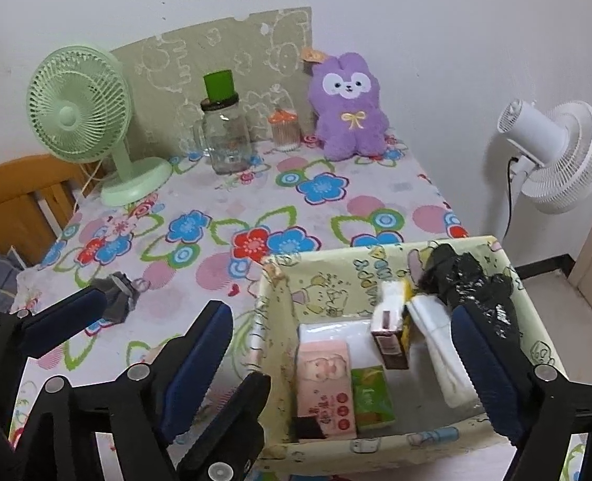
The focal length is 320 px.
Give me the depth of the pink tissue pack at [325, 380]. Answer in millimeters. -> 230 mm
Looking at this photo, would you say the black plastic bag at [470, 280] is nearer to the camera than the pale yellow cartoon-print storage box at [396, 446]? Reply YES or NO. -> NO
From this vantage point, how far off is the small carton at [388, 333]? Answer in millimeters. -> 212 mm
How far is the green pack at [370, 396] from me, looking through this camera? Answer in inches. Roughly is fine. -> 9 in
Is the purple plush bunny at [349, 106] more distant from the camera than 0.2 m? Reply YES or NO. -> YES
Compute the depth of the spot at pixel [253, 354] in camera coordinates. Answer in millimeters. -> 194 mm
